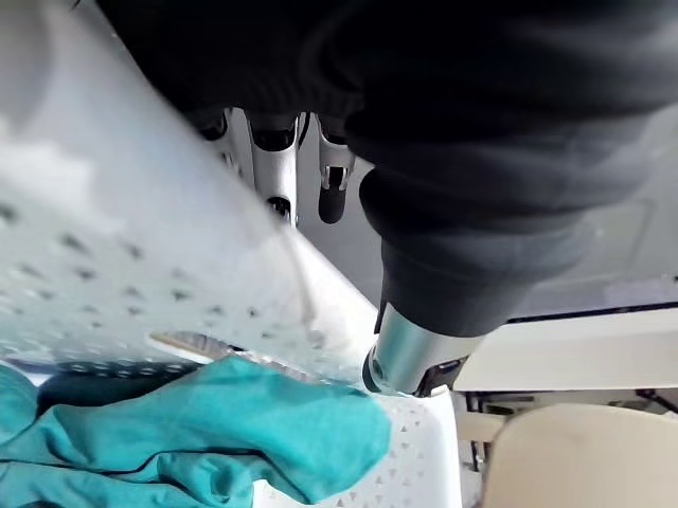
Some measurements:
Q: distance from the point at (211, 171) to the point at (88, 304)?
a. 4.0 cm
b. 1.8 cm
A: a.
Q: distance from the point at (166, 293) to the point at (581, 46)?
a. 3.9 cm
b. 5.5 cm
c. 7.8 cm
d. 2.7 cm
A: c.
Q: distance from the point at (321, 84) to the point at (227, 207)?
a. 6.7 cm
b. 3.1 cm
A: b.
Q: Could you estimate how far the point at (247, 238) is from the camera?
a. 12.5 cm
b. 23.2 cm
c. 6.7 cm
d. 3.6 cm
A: c.
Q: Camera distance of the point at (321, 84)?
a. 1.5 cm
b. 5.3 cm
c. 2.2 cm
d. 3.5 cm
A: b.
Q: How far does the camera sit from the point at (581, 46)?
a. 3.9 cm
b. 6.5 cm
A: a.
